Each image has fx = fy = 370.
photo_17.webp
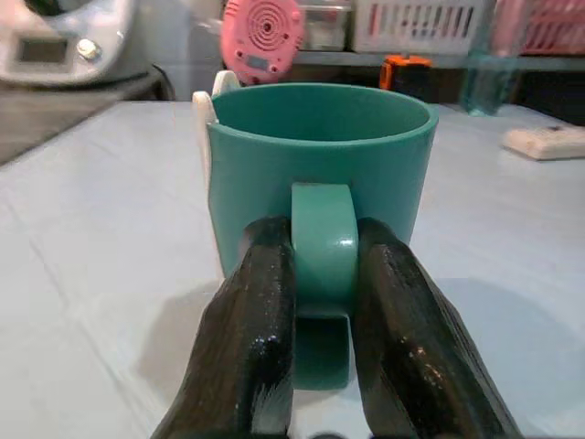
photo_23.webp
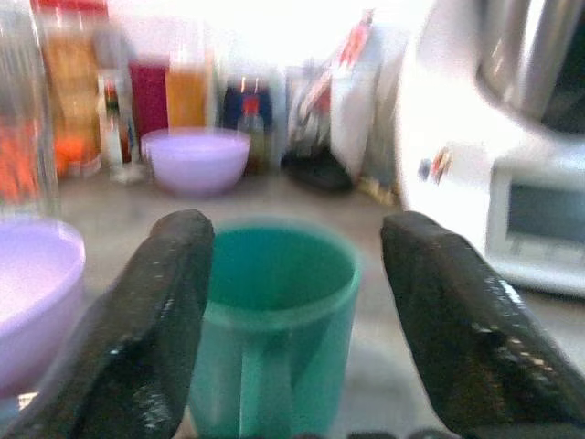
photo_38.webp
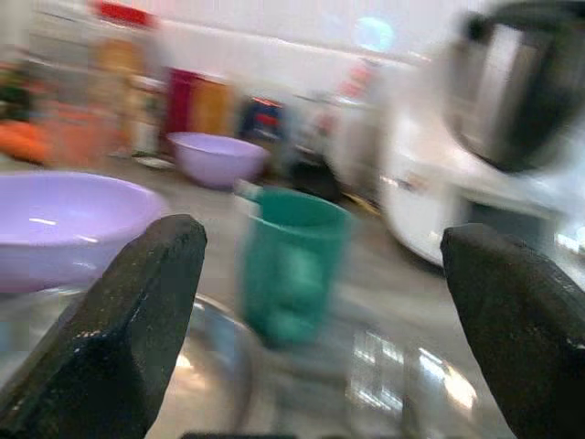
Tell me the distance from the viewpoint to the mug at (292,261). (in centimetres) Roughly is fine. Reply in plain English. From where the picture was taken, the mug at (292,261) is about 23cm away.
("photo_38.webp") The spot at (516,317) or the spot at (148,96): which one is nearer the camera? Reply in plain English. When the spot at (516,317) and the spot at (148,96) are compared by distance to the camera, the closer is the spot at (516,317).
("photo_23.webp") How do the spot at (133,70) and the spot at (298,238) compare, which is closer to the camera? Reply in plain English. Between the spot at (133,70) and the spot at (298,238), the lens is nearest to the spot at (298,238).
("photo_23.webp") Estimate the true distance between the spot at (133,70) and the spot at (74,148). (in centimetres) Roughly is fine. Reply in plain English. The straight-line distance between the spot at (133,70) and the spot at (74,148) is 15cm.
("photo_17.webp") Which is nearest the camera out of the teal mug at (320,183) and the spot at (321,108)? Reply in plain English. The nearer to the camera, of the teal mug at (320,183) and the spot at (321,108), is the teal mug at (320,183).
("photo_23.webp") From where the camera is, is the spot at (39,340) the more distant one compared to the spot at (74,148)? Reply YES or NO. NO
